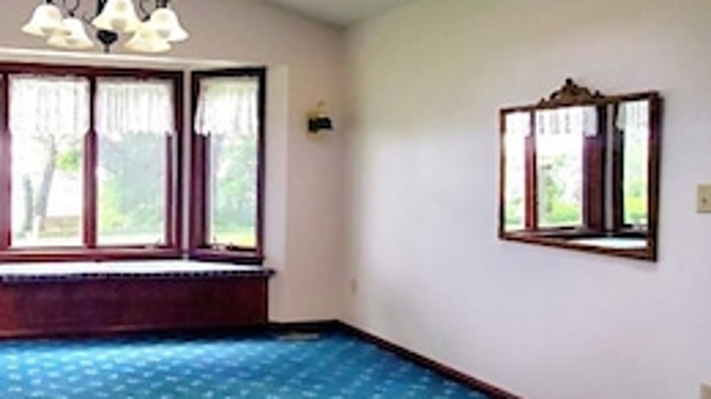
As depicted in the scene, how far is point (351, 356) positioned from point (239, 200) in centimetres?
153

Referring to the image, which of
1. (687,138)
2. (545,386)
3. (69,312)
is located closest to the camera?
(687,138)

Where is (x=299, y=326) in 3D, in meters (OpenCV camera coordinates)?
(-0.46, 0.96, 5.49)

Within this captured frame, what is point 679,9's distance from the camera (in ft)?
10.8

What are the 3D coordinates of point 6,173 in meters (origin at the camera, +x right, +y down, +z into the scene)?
(-2.63, -0.20, 4.93)

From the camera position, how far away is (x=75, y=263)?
5.11 meters

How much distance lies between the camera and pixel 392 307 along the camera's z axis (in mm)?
5056

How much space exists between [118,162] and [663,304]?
372cm

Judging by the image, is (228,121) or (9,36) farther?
(228,121)

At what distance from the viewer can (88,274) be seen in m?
4.80

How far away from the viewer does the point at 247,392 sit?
12.9 feet

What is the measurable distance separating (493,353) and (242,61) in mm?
2608

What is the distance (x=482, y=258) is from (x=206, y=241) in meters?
2.26

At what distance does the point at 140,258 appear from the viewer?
214 inches

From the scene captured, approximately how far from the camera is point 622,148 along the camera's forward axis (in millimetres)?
3568

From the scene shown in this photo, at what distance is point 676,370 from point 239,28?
3.36m

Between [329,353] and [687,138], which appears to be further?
[329,353]

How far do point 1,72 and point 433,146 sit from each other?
3.11m

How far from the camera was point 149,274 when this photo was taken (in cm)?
499

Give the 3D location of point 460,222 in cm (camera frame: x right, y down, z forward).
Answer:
(55, 13, 444)

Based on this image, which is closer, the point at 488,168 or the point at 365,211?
the point at 488,168

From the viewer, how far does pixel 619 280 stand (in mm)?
3556

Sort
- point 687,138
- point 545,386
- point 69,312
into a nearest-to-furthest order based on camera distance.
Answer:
1. point 687,138
2. point 545,386
3. point 69,312
